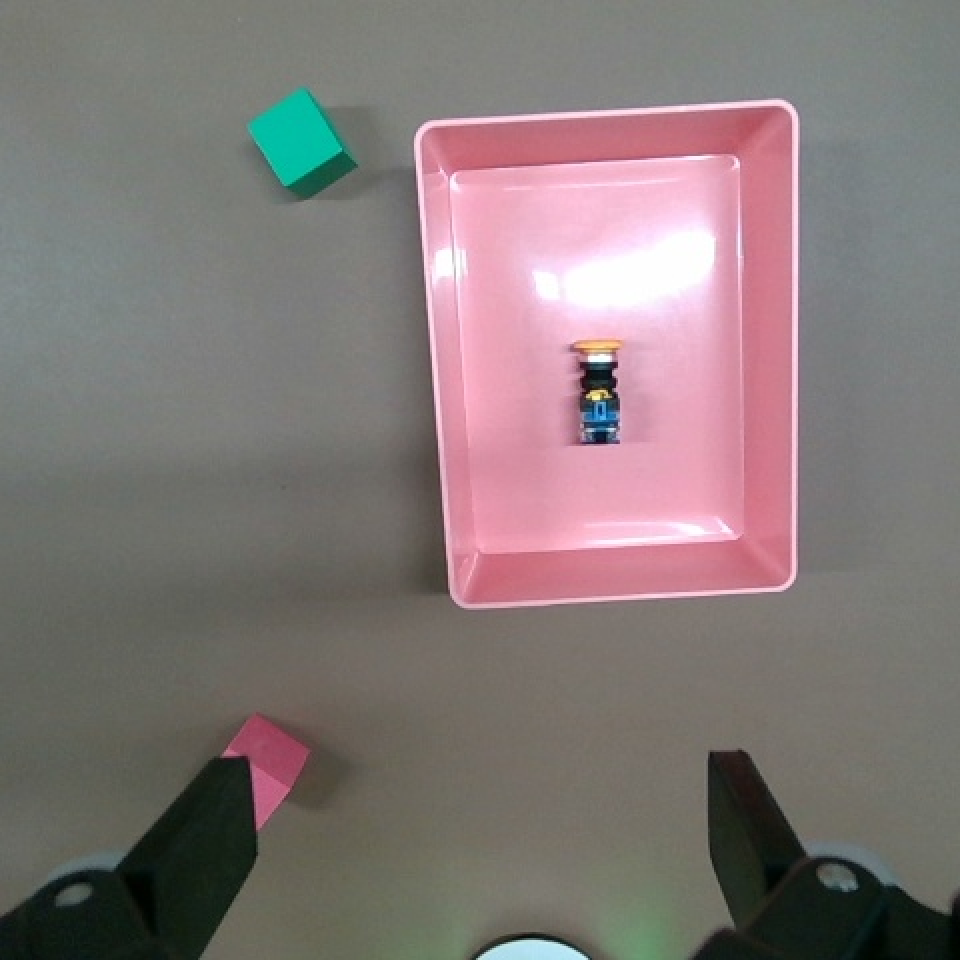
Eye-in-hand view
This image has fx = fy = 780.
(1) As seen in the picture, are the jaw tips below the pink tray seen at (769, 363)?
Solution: yes
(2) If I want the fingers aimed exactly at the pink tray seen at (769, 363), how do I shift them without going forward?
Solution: right by 18.1 centimeters; up by 10.0 centimeters
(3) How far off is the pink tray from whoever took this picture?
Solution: 54.6 centimeters
